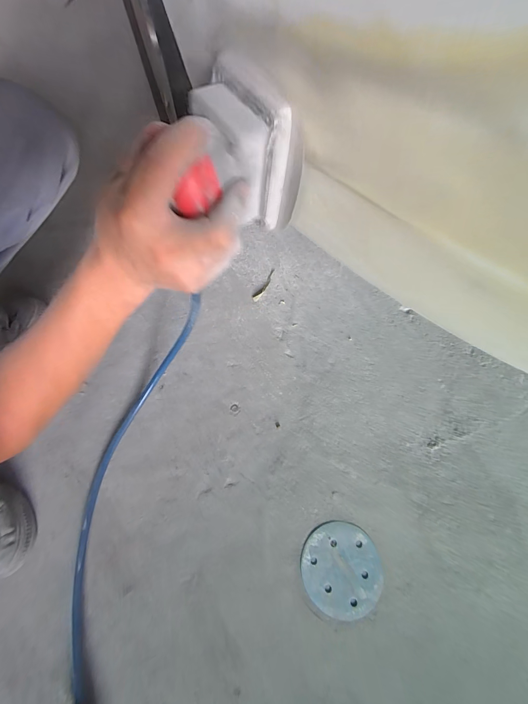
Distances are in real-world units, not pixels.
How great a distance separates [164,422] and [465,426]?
525mm

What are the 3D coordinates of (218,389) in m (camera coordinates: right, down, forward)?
(-0.084, 0.070, 0.540)

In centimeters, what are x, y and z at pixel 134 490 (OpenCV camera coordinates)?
(-21.2, 22.8, 47.4)

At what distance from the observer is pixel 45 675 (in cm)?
40.6

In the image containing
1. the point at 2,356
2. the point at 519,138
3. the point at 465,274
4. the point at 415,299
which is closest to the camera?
the point at 519,138

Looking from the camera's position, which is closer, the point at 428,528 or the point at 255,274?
the point at 428,528

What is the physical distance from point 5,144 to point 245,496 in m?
0.570

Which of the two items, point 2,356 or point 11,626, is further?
point 11,626

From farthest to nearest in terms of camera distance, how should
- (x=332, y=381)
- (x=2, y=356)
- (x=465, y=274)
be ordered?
(x=332, y=381) → (x=2, y=356) → (x=465, y=274)

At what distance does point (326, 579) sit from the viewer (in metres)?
0.415

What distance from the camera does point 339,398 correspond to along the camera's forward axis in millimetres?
525

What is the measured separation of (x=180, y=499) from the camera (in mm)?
471

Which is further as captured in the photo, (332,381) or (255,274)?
(255,274)

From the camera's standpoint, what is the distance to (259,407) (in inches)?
20.62

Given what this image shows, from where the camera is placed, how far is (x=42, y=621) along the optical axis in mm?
420

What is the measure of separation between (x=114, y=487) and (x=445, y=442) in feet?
1.836

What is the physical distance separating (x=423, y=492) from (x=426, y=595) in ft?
0.441

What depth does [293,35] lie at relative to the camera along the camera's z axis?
0.489 ft

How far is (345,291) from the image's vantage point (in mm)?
610

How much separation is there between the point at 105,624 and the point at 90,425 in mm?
293

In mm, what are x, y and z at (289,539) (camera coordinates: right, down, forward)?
(39, 286, 441)

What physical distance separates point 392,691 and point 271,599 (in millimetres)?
181

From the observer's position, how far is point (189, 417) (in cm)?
51.9
